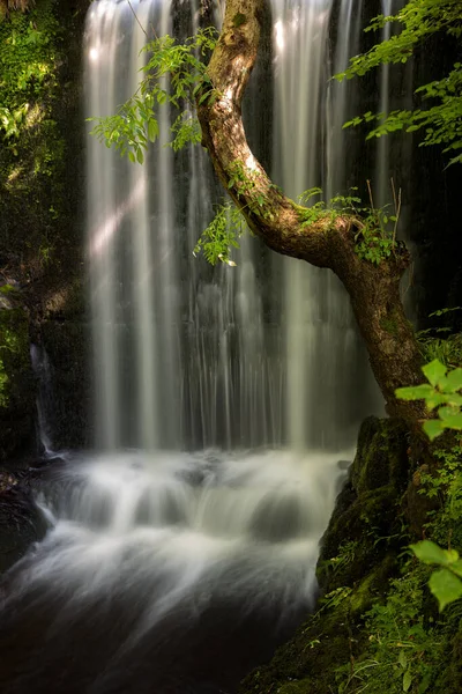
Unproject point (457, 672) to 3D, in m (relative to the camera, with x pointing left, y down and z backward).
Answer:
(-0.85, 1.22, -2.22)

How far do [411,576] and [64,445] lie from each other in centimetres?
634

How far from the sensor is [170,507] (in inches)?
270

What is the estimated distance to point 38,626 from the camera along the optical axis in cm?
501

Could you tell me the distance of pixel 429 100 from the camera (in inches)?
277

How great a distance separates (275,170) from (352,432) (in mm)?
3630

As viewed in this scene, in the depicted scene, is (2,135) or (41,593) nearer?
(41,593)

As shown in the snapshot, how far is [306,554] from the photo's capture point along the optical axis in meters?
5.73

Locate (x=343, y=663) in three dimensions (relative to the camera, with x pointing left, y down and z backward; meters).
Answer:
(-0.58, 1.64, -3.06)

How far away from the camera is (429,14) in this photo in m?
4.31

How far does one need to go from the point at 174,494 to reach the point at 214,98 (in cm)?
476

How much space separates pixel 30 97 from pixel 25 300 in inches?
117

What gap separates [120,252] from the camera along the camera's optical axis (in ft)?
28.5

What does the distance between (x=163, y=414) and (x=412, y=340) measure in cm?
565

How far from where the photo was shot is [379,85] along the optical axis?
7.11m

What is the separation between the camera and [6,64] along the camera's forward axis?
8.69 meters

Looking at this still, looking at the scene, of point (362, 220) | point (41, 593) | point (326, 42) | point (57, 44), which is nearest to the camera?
point (362, 220)

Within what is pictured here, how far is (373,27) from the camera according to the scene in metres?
5.08

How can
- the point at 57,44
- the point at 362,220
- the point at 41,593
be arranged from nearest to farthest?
the point at 362,220, the point at 41,593, the point at 57,44

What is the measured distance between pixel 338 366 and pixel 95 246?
396 centimetres

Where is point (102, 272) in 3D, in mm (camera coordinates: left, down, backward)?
(1901, -1100, -8719)

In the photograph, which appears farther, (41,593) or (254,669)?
(41,593)

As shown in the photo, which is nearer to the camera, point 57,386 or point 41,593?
point 41,593
